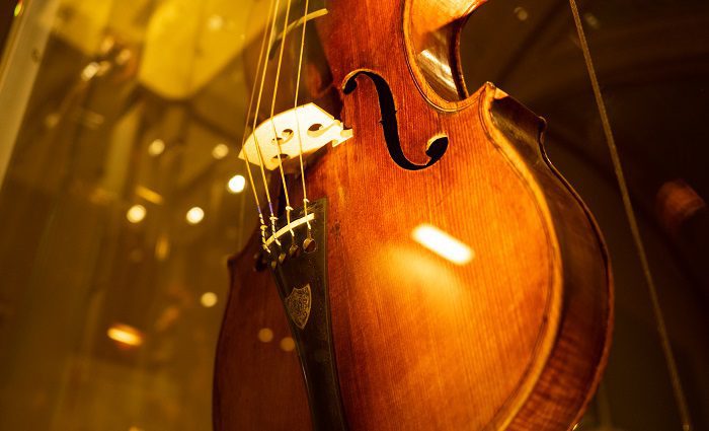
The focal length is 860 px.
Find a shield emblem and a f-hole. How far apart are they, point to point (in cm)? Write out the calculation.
Shield emblem: at (299, 305), depth: about 34.4 cm
F-hole: at (393, 125), depth: about 35.9 cm
Gap in the image plane: about 8.3 cm
Depth gap = 35.9 - 34.4 = 1.5 cm
Straight-line distance = sqrt(gap in the image plane^2 + depth gap^2) = sqrt(8.3^2 + 1.5^2) = 8.4 cm
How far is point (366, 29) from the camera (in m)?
0.405
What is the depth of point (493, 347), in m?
0.281
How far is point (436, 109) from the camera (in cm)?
34.1
